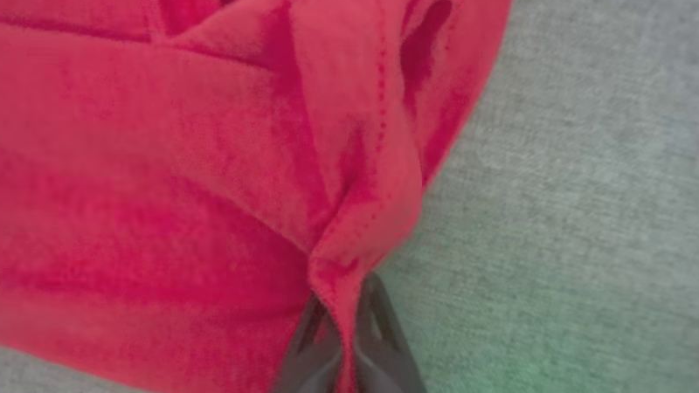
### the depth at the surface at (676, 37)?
The surface at (676, 37) sits about 10 cm away.

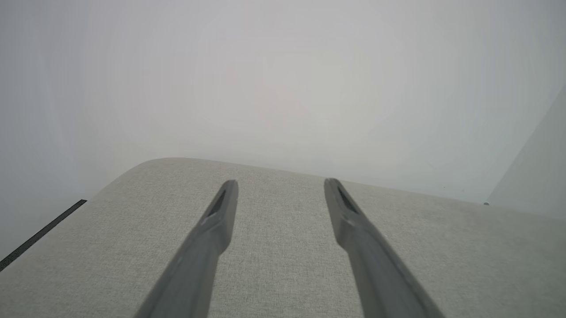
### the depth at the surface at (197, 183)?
The surface at (197, 183) sits about 39 cm away.

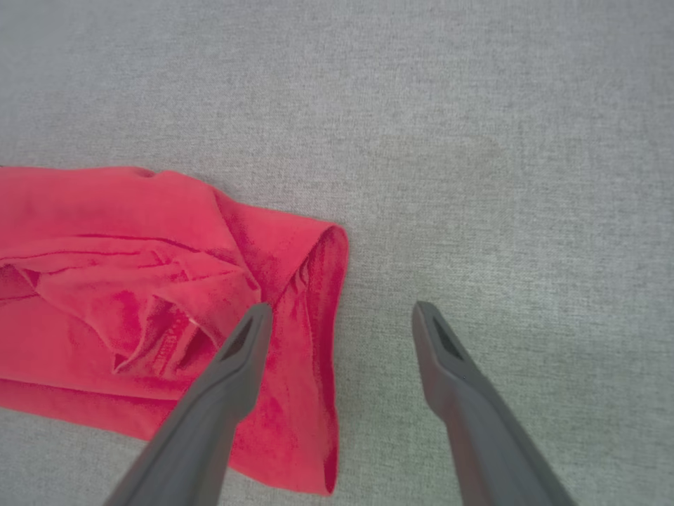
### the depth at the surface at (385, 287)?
The surface at (385, 287) sits about 16 cm away.

